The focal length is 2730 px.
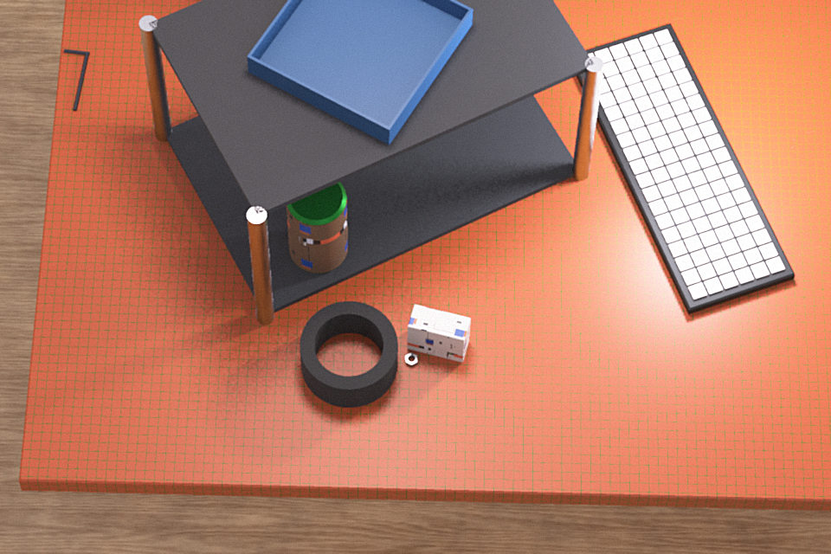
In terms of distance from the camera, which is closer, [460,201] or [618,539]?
[460,201]

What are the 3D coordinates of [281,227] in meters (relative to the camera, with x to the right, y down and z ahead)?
(-0.152, -0.057, 3.095)

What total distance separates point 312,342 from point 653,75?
1.756 ft

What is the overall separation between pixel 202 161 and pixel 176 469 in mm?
382

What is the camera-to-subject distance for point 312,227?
2.967m

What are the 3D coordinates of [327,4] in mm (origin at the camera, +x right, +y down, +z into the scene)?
(-95, -296, 2959)

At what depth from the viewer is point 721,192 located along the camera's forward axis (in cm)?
311.3

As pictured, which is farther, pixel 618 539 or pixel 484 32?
pixel 618 539

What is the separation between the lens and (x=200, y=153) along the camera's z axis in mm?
3139

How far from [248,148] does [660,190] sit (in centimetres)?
51.5

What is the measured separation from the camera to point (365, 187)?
3120mm

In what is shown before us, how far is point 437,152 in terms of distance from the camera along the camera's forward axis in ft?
10.310

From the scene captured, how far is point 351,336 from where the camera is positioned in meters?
3.042

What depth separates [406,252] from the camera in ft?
10.141

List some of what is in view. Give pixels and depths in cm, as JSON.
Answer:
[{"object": "hex key", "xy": [82, 74], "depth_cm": 319.0}]

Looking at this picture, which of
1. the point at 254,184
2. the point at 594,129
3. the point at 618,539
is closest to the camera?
the point at 254,184

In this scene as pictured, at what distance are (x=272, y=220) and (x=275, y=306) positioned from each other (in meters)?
0.110

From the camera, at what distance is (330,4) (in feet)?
9.707
